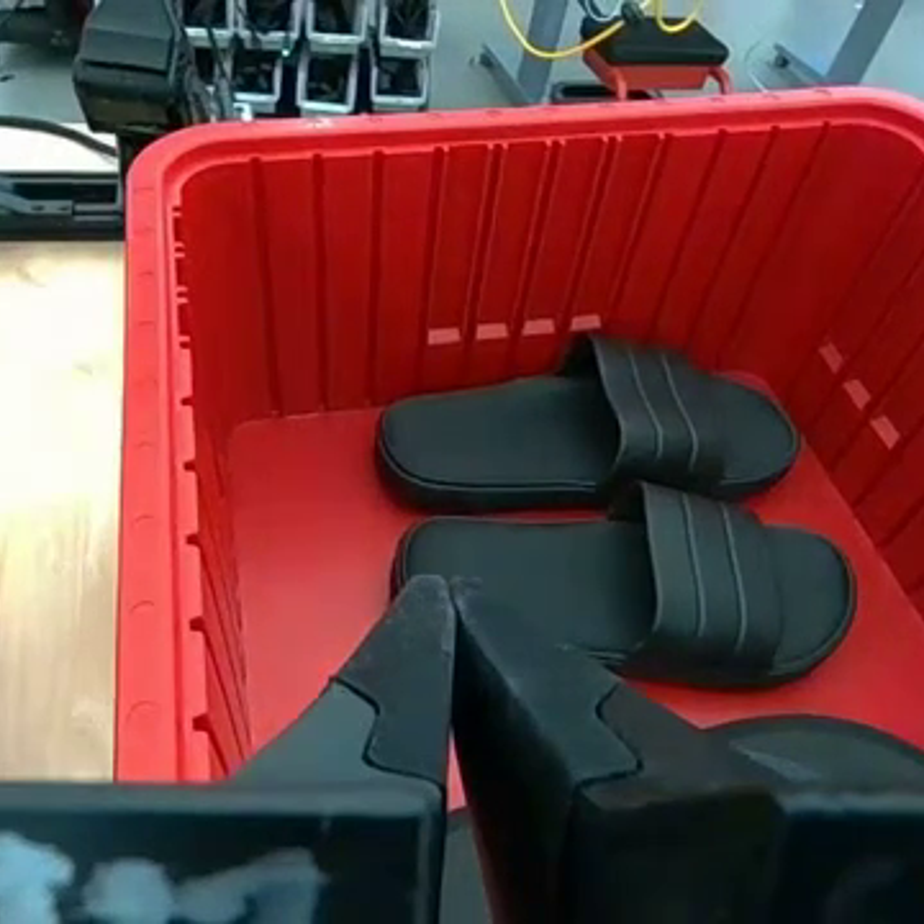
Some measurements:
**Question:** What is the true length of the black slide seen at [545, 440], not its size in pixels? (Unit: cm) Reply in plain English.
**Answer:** In real life, the black slide seen at [545, 440] is about 26.4 centimetres long.

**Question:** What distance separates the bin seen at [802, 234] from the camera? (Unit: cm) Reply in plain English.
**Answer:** From the lens, the bin seen at [802, 234] is about 51.8 centimetres away.

